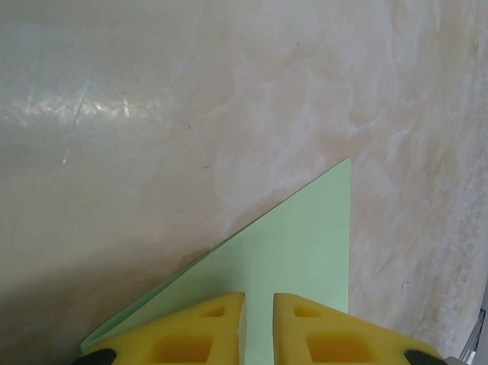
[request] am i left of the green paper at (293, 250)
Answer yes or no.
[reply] yes
